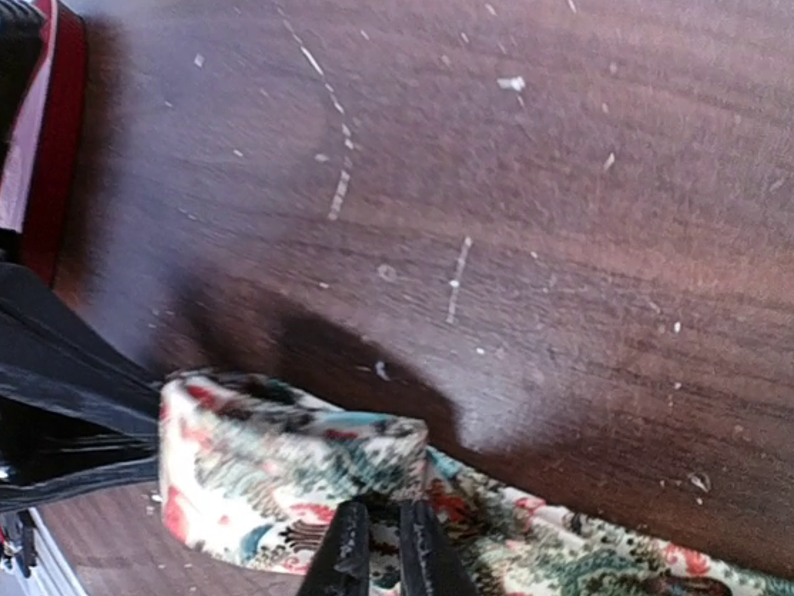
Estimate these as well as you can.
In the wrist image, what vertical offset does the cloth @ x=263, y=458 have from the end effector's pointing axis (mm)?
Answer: 15 millimetres up
